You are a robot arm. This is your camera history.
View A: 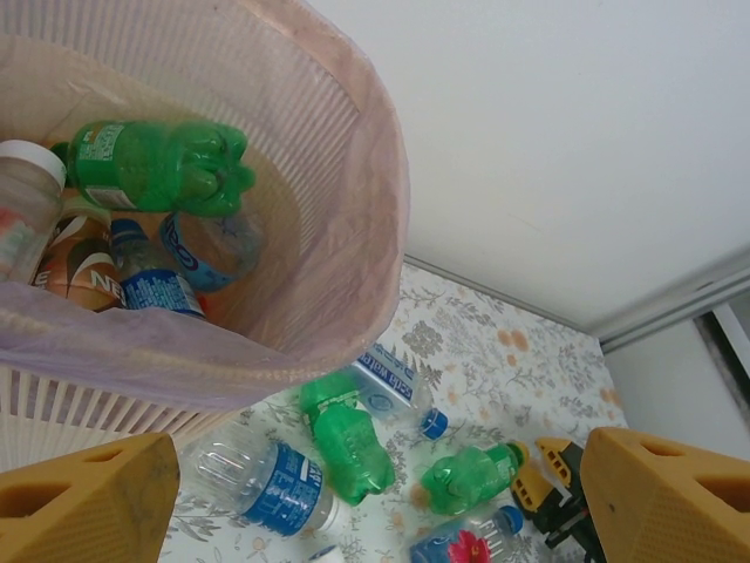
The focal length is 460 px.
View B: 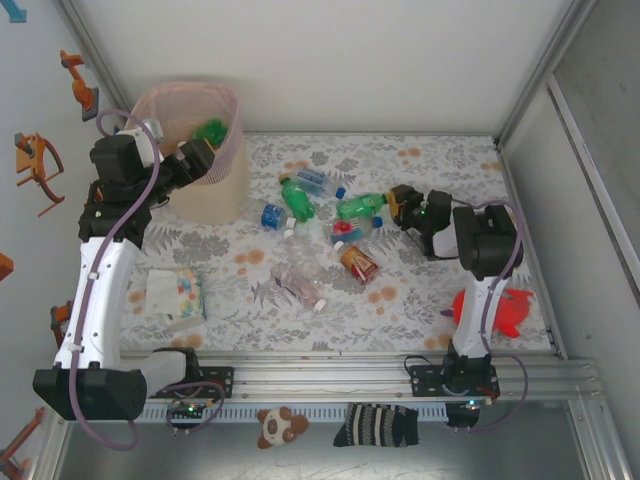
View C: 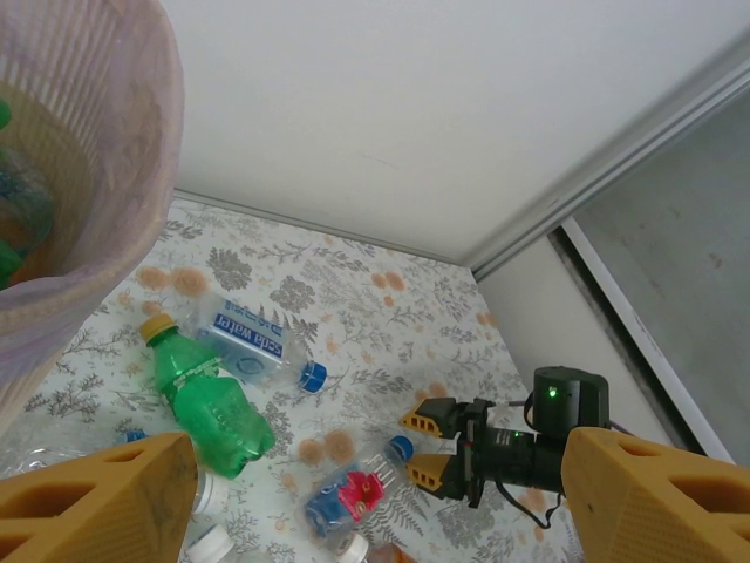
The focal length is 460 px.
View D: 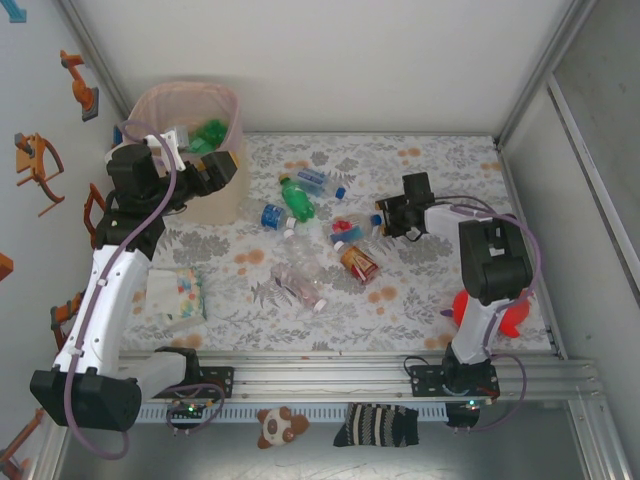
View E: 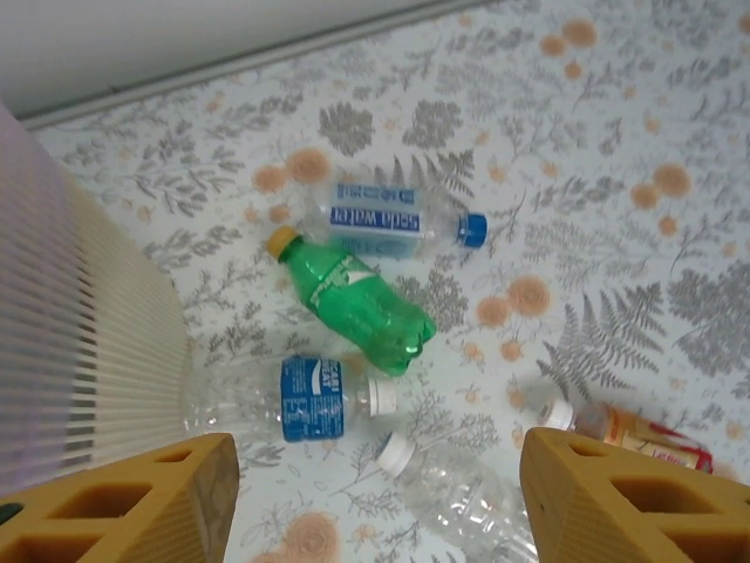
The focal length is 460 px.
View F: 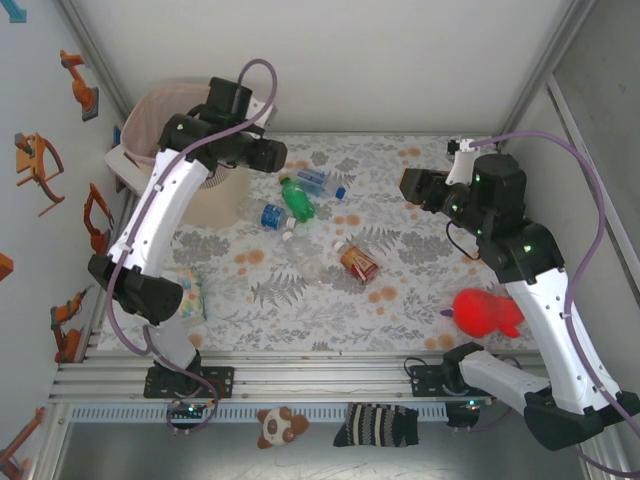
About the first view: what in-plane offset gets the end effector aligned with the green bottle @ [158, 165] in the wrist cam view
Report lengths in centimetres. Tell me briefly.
Translate 13.4cm left and 1.6cm up.
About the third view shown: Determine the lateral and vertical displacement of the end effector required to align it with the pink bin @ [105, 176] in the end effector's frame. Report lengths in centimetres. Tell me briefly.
Go 13.3cm left and 2.2cm up.
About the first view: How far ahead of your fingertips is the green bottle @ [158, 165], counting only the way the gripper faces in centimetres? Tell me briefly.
Roughly 21.3cm.
